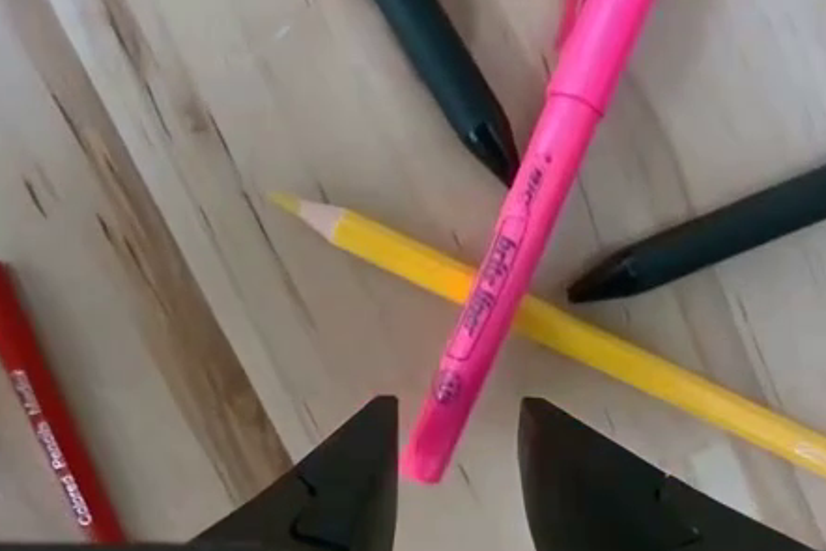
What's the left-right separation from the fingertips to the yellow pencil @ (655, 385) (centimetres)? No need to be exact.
4 cm right.
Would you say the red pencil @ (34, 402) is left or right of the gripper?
Left.
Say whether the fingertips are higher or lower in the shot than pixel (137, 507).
Higher.
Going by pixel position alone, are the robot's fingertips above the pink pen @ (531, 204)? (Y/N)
N.
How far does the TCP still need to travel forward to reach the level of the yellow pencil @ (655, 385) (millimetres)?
Approximately 17 mm.
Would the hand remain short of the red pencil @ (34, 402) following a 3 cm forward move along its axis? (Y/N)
N.
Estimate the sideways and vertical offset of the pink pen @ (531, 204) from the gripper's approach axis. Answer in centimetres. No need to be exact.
1 cm right, then 4 cm up.
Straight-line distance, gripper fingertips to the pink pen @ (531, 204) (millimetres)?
Approximately 42 mm.
